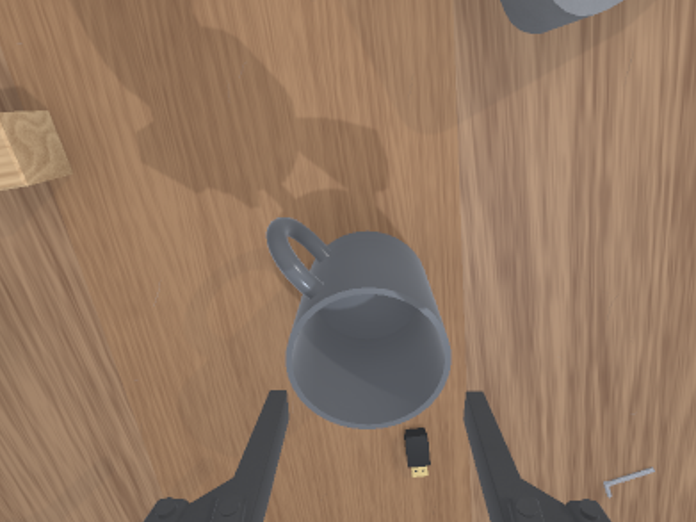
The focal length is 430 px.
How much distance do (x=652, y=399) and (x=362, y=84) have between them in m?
0.30

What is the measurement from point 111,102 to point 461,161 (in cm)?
20.0

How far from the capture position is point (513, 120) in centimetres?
23.7

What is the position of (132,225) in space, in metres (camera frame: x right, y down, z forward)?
(-0.131, -0.022, 0.269)

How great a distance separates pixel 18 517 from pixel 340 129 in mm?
398

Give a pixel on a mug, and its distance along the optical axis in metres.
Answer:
(362, 335), 0.287 metres

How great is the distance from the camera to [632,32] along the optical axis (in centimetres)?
21.9

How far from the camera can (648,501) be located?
0.34m

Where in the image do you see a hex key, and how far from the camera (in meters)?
(625, 478), 0.328 meters

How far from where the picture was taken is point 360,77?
232 millimetres

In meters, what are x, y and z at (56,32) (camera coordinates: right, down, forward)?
(-0.153, -0.120, 0.231)

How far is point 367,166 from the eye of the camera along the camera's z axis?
0.820ft

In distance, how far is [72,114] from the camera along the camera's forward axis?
0.808 ft

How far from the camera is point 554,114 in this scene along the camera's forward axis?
23.5cm

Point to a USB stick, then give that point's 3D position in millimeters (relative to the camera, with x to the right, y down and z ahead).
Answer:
(417, 451), at (51, 139, 314)

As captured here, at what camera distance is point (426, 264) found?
10.67 inches
